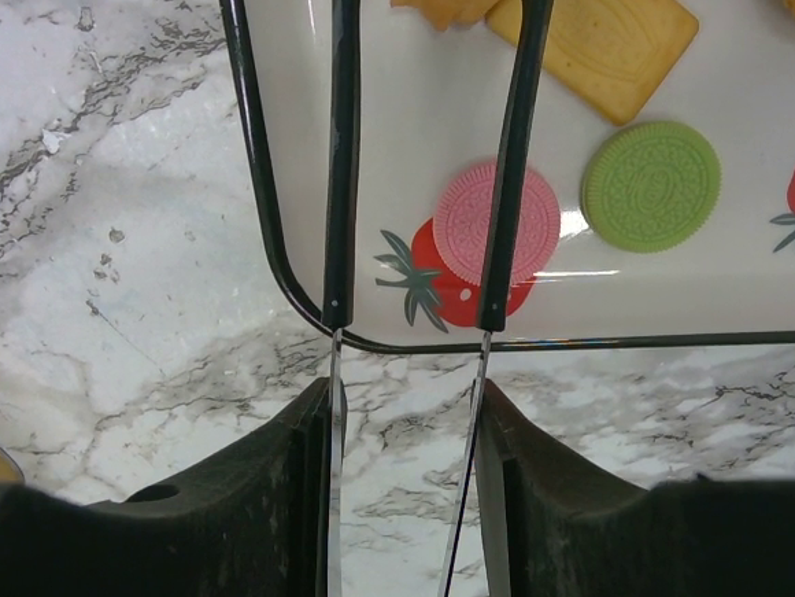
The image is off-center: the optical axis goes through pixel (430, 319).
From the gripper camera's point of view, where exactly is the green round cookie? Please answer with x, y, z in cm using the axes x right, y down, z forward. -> (7.4, -4.5, 17.9)
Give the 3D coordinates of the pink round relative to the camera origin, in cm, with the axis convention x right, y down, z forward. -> (1.1, -3.4, 19.0)
